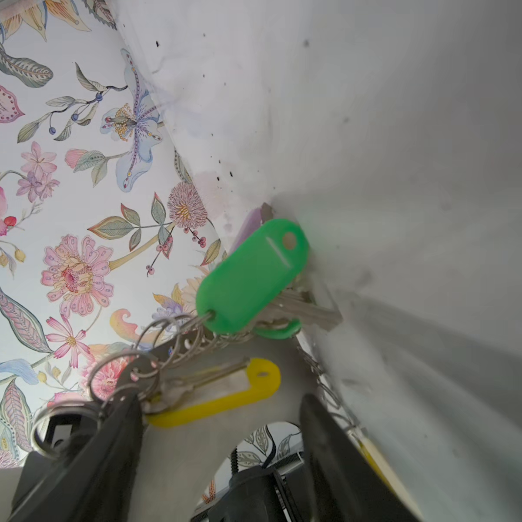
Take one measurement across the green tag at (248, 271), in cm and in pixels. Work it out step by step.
Real size ≈ 2.1 cm
Edges: (231, 254), (274, 297)
Size in pixels = √((274 - 231)² + (297 - 254)²) = 61 px
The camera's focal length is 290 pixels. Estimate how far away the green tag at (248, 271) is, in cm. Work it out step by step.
Depth = focal length × real size / size in pixels = 290 × 2.1 / 61 = 10.0 cm
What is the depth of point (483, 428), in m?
0.063
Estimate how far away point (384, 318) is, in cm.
8.2
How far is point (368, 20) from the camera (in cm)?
4.3
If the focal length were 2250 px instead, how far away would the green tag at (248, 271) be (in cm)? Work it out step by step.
Depth = focal length × real size / size in pixels = 2250 × 2.1 / 61 = 77.5 cm
